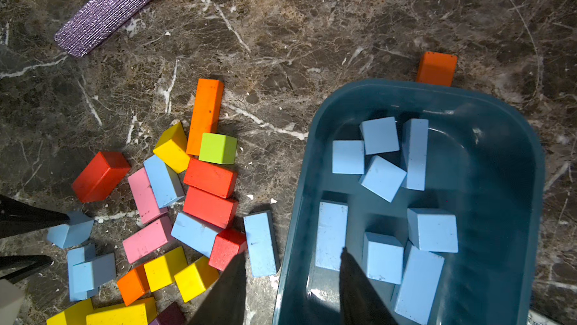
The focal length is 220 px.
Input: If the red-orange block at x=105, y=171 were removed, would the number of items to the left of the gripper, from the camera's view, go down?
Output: yes
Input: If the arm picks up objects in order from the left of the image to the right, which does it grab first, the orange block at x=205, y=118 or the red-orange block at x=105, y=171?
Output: the red-orange block
